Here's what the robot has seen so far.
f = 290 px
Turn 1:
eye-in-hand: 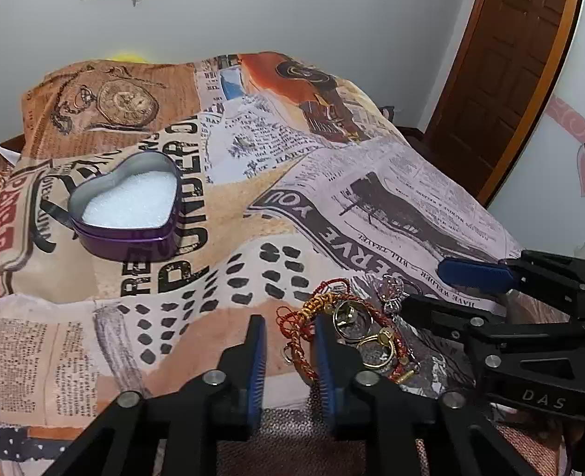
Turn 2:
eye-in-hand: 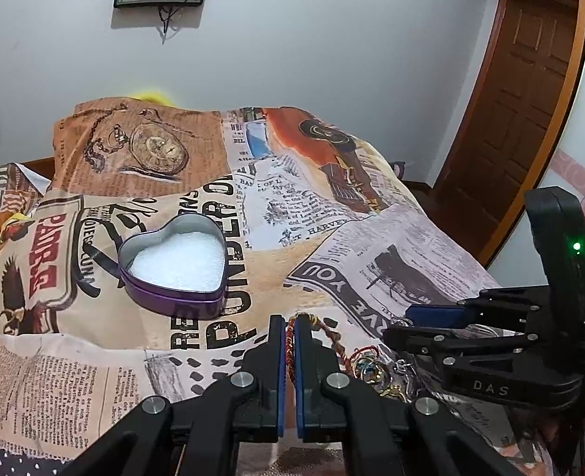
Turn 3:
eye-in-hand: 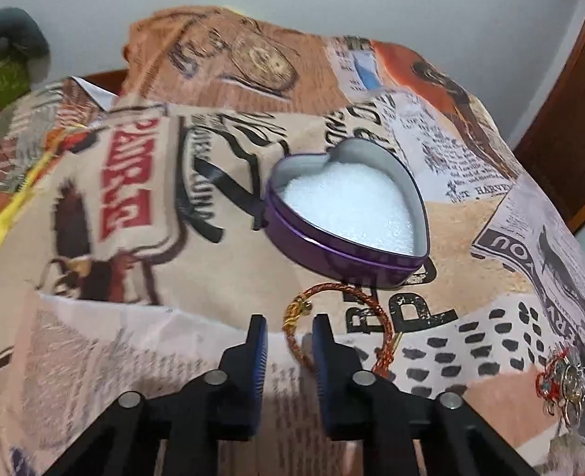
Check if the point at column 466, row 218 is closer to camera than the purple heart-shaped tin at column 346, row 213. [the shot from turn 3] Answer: Nope.
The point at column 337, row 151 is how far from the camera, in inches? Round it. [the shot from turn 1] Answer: 12 in.
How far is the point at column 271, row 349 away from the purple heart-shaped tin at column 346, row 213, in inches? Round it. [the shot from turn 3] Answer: 3 in.
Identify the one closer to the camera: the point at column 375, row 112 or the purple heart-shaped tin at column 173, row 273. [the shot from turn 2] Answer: The purple heart-shaped tin at column 173, row 273.
